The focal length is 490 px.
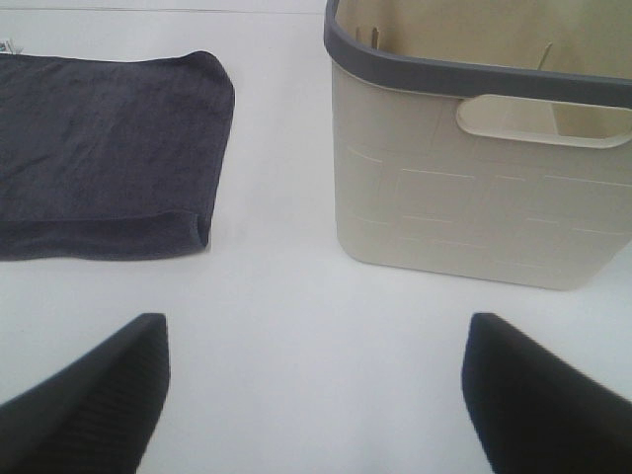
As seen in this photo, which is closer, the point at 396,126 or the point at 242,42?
the point at 396,126

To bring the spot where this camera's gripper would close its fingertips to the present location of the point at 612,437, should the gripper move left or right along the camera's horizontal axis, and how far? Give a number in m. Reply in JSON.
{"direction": "right", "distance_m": 0.041}

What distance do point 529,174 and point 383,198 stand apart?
0.302ft

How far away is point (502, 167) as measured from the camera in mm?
294

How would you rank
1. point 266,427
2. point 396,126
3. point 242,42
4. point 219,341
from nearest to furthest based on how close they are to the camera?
point 396,126
point 266,427
point 219,341
point 242,42

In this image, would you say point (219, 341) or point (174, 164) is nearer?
point (219, 341)

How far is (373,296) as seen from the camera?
0.397 meters

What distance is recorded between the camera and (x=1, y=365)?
0.356 metres

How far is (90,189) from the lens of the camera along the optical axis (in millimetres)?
461

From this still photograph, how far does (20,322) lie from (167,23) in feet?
1.391

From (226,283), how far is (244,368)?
7.4 centimetres

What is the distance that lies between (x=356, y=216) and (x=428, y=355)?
115 mm

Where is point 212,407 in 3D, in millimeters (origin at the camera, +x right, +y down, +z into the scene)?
(-71, 129, 341)

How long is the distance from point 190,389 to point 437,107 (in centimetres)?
25.0

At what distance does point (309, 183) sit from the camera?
47.3 centimetres

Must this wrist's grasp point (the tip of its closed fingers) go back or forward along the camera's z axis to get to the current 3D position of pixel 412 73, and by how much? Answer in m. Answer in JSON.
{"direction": "forward", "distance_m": 0.126}

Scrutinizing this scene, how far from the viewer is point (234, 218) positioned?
44.4cm

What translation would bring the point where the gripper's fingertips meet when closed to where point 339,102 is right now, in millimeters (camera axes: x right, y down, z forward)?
(13, -101, 170)

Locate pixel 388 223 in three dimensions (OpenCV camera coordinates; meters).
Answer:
(0.053, 0.003, 0.361)

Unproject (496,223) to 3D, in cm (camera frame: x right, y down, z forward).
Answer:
(12.3, 0.3, 34.0)

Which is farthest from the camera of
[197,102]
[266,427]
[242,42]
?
[242,42]

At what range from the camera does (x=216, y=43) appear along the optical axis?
0.615 meters

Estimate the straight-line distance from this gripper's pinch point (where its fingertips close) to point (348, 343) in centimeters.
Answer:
26.0

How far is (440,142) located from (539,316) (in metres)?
0.190

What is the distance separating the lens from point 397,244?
381 millimetres

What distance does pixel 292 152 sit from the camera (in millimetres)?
498
